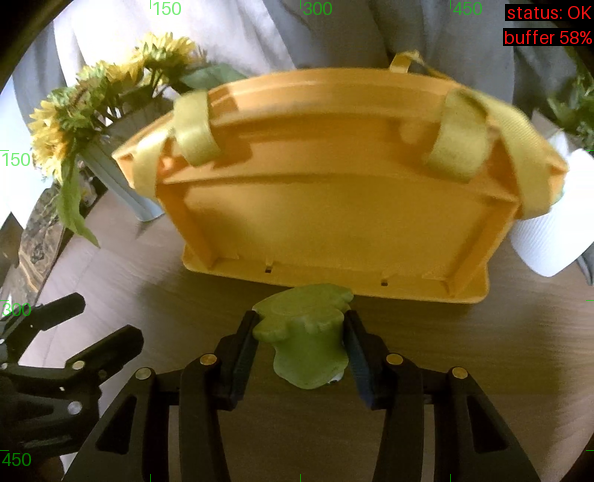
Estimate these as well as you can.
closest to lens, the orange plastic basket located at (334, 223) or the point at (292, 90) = The orange plastic basket located at (334, 223)
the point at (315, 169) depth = 0.10 m
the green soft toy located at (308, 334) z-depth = 0.10 m
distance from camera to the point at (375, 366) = 0.07 m
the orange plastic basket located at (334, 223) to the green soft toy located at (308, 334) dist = 0.07 m
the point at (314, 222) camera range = 0.14 m
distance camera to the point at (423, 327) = 0.15 m
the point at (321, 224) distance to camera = 0.14 m
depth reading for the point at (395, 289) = 0.16 m
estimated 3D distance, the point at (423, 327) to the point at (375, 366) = 0.11 m
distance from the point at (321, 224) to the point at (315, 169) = 0.05 m
